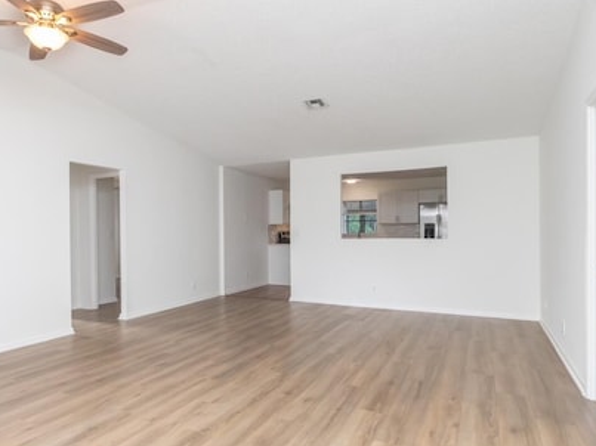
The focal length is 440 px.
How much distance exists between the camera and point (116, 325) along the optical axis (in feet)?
17.9

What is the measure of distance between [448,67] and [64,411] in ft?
14.5

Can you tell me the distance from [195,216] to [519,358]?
197 inches

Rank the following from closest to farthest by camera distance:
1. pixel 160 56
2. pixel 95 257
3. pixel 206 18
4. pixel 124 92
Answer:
pixel 206 18, pixel 160 56, pixel 124 92, pixel 95 257

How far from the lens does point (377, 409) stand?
3048 millimetres

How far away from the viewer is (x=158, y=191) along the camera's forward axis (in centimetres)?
647

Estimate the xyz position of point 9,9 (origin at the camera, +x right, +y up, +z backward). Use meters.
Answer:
(-2.30, 1.71, -3.27)

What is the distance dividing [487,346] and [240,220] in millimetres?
5091

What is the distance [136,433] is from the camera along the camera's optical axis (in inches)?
98.9

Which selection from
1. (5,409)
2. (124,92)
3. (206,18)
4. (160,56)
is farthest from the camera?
(124,92)

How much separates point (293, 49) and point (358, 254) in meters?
3.88

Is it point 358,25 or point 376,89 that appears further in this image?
point 376,89

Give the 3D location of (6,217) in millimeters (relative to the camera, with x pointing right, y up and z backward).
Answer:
(-3034, 56, -4208)

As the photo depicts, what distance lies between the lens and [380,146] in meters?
6.83

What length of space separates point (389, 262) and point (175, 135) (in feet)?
12.6

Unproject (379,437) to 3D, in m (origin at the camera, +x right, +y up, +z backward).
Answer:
(0.45, -1.25, -2.63)

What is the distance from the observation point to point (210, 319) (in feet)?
19.4

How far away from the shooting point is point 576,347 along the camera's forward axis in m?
3.79

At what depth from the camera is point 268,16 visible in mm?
3682

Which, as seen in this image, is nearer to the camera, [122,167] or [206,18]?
[206,18]

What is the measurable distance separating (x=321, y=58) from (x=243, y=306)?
13.5 ft

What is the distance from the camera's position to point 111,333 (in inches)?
199

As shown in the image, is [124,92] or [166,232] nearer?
[124,92]
